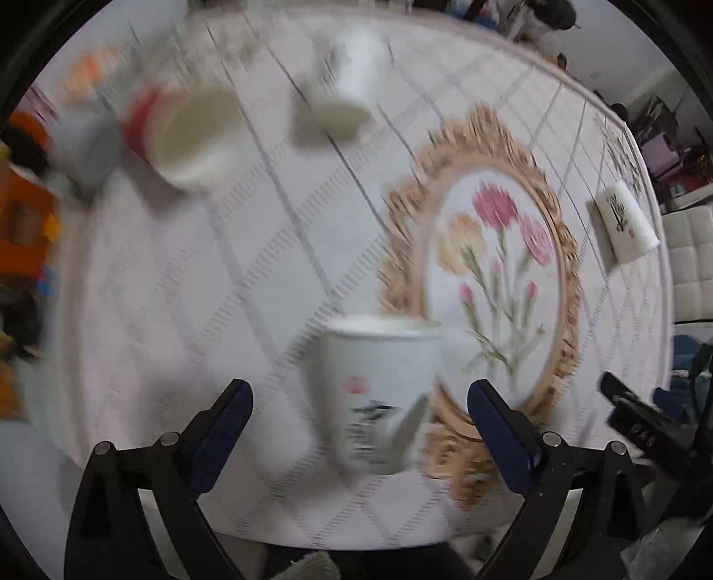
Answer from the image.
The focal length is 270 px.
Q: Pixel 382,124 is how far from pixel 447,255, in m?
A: 0.133m.
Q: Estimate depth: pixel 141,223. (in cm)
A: 18.4cm.
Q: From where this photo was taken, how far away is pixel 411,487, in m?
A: 0.187m.
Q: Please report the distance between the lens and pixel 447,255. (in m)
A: 0.203m.
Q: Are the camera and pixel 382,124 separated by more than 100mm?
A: Yep.
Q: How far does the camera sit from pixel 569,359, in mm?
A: 209mm.
